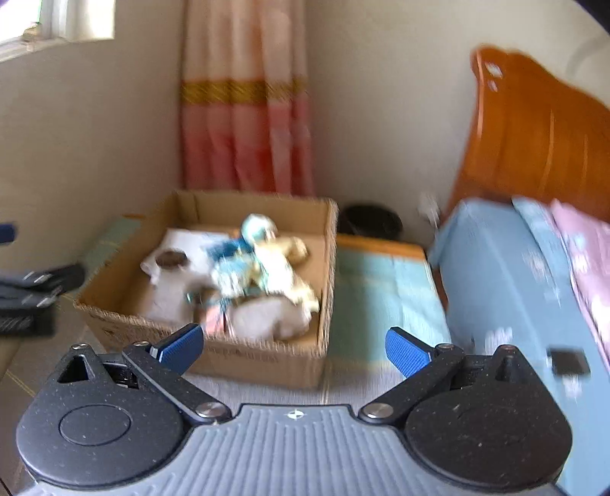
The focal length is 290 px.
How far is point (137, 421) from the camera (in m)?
0.05
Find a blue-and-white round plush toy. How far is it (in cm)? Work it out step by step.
Location: (259, 228)
Edge pixels: (241, 233), (273, 222)
Span in the image = √((273 - 241)² + (233 - 222)²) = 34 px
Real span ≈ 4.6 cm
Distance = focal length × real span / span in the image = 290 × 4.6 / 34 = 39.2 cm
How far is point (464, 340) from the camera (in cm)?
72.0
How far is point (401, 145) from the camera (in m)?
1.01
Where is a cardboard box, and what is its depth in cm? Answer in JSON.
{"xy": [111, 300], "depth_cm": 28.3}
